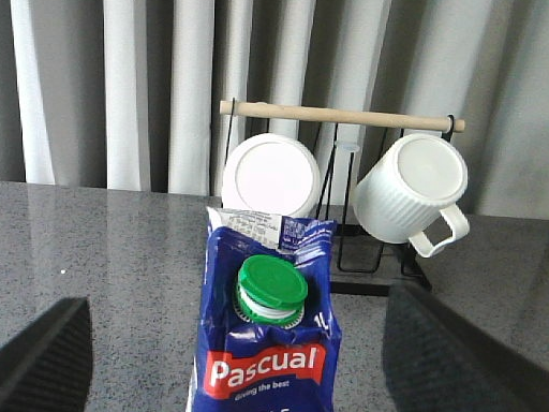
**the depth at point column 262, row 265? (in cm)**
about 22.6 cm

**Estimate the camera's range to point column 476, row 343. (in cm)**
about 8.6 cm

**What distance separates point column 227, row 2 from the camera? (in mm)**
about 593 mm

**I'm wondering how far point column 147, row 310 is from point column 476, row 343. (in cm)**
about 43.5 cm

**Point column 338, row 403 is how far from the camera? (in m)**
about 0.417 m

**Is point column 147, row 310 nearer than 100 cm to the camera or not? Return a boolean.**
true

